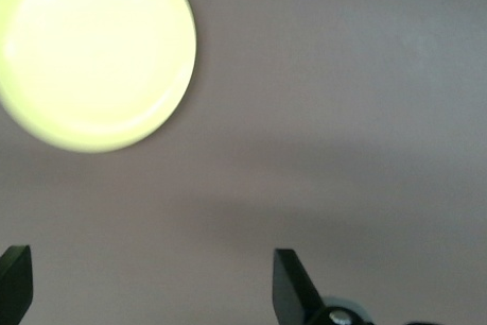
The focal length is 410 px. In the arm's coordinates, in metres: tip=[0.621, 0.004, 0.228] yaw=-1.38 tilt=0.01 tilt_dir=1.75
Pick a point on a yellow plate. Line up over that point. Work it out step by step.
Yellow plate: pixel (90, 30)
Spot straight below the gripper: (173, 144)
Gap right in the image ≈ -0.072 m
Gap up in the image ≈ 0.107 m
Image right, in the arm's axes = (cos(yaw), sin(yaw)) = (cos(-1.38), sin(-1.38)) = (0.190, -0.982)
Image up, in the arm's axes = (-sin(yaw), cos(yaw)) = (0.982, 0.190)
Move = gap right · image right + gap up · image up = -0.072 · (0.190, -0.982) + 0.107 · (0.982, 0.190) = (0.091, 0.091) m
Target = tip + move = (0.621, 0.004) + (0.091, 0.091) = (0.712, 0.095) m
Distance to move = √(0.091² + 0.091²) = 0.129 m
Already lined up (within 0.02 m)? 0.129 ≥ 0.02, so no
